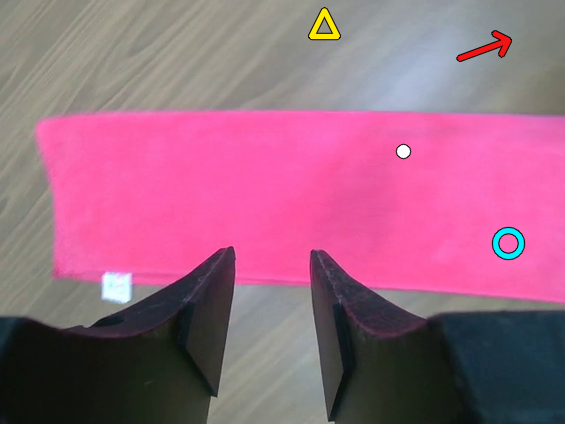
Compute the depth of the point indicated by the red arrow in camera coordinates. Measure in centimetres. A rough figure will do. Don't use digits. twenty-eight centimetres
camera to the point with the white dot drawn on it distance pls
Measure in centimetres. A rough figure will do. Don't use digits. twenty-nine centimetres
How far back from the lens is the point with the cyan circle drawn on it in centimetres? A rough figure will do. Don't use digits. twenty-eight centimetres
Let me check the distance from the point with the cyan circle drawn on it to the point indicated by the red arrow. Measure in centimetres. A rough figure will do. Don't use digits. seventeen centimetres
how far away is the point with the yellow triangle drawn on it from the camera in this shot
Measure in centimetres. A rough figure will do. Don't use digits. twenty-nine centimetres
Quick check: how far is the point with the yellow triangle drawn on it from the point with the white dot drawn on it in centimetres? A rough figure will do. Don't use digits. thirteen centimetres
